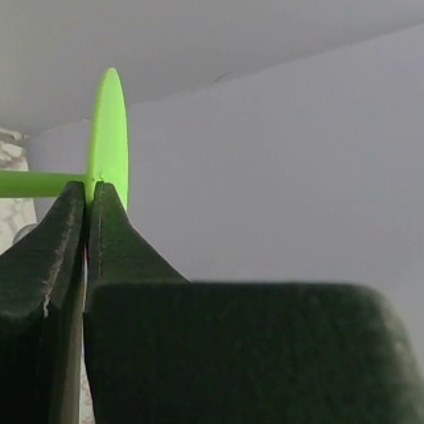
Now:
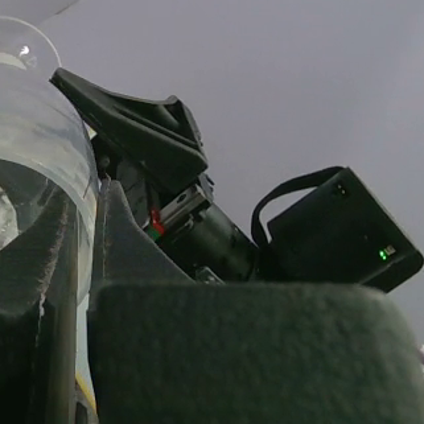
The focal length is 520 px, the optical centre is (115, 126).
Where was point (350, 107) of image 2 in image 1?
hidden
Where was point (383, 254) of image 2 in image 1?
moved
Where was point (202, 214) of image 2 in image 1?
moved
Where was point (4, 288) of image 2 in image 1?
on the gripper
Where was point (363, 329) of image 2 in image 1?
on the gripper
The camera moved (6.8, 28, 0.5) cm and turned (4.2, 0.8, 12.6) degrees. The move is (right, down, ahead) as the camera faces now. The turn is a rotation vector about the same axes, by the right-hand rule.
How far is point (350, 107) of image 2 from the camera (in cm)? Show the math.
In image 1: hidden, so can't triangulate
Estimated depth ≈ 79.5 cm
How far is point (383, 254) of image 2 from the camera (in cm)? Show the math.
In image 1: it moved, so can't triangulate
Estimated depth ≈ 26.7 cm
